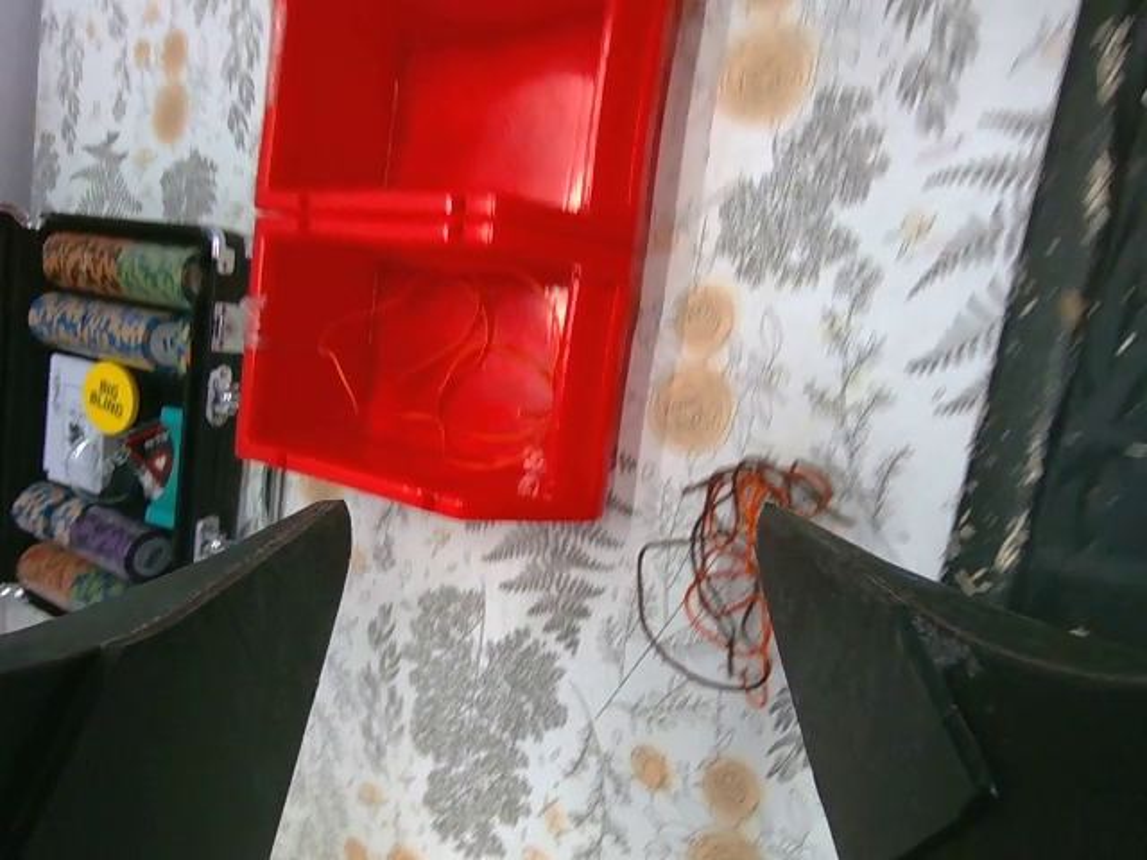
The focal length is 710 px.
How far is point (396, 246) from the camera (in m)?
0.307
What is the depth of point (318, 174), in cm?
35.0
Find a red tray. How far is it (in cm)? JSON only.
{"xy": [459, 147], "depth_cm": 37.0}
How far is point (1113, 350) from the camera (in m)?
0.251
